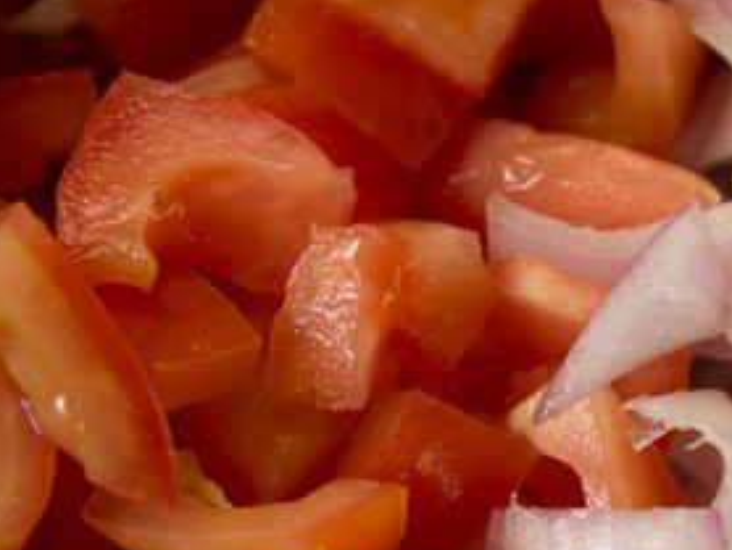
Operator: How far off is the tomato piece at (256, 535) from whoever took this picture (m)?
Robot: About 0.242 meters
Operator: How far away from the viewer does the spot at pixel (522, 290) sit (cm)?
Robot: About 26.2 centimeters
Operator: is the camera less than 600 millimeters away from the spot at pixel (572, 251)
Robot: Yep
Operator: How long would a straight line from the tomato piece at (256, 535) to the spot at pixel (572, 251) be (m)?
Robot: About 0.042 meters
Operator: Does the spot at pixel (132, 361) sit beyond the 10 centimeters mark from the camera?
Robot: Yep
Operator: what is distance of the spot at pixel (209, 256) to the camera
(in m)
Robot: About 0.258 meters
